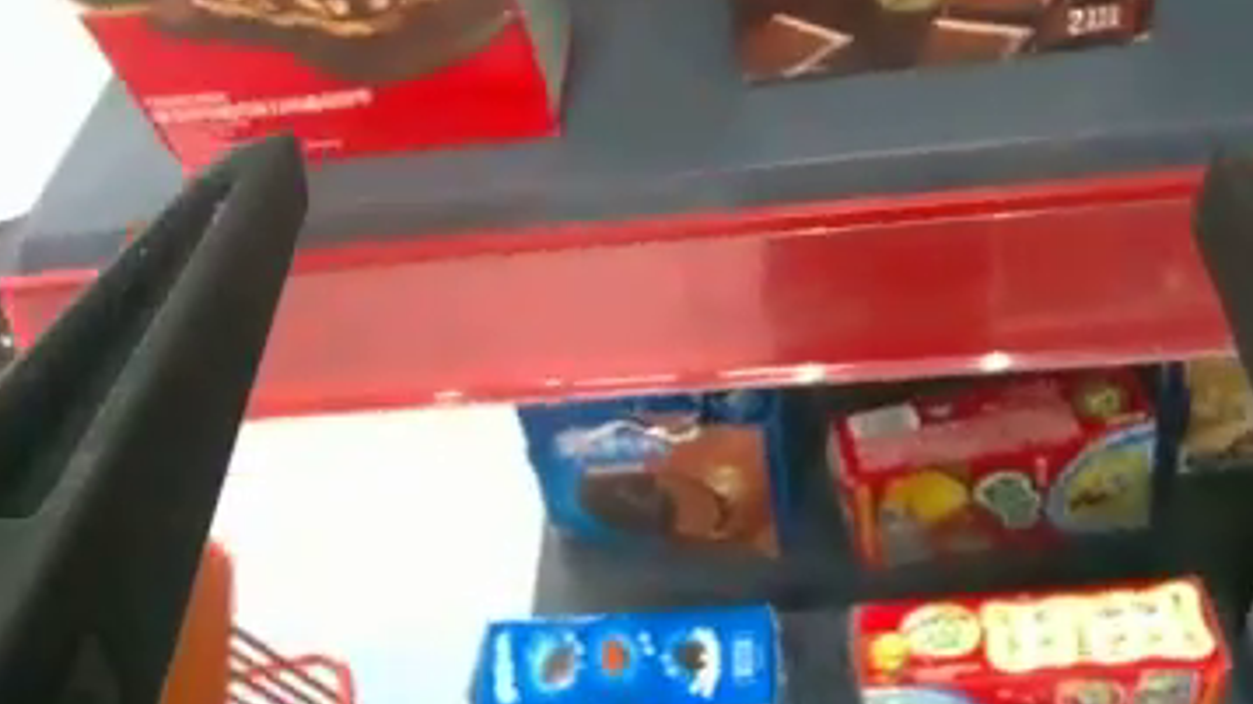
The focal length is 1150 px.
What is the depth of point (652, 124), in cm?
25.5
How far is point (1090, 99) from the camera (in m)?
0.235
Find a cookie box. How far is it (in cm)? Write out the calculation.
Position in the image: (1002, 674)
Edges: (863, 691), (1226, 662)
Size in the image = √((1226 − 863)² + (691 − 662)²) = 364 px
Real size ≈ 14.8 cm
Distance = focal length × real size ÷ size in the image = 1150 × 14.8 ÷ 364 = 46.8 cm
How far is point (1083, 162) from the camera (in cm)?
22.9
